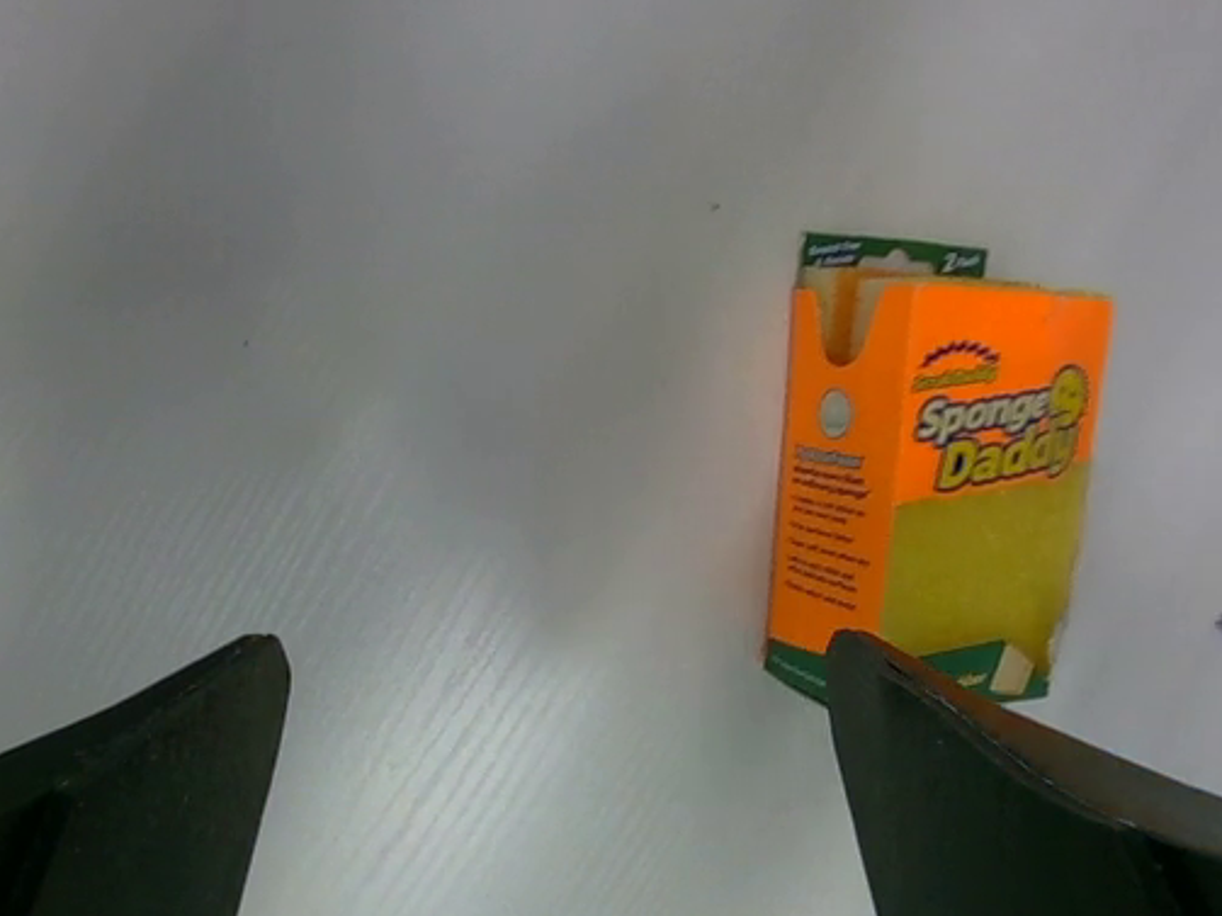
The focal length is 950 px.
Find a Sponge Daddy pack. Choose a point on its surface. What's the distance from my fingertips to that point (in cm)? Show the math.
Where the fingertips would meet: pixel (552, 658), depth ≈ 14.9 cm
Sponge Daddy pack: pixel (941, 387), depth ≈ 23.9 cm
Forward = object depth - fingertip depth = 23.9 - 14.9 = 9.0 cm
Right of the fingertips ≈ 9.9 cm
Down from the fingertips ≈ -5.7 cm
Straight-line distance = √(forward² + right² + down²) = √(9.0² + 9.9² + (-5.7)²) = 14.5 cm
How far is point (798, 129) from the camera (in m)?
0.26
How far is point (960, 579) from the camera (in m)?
0.26
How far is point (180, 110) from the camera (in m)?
0.21
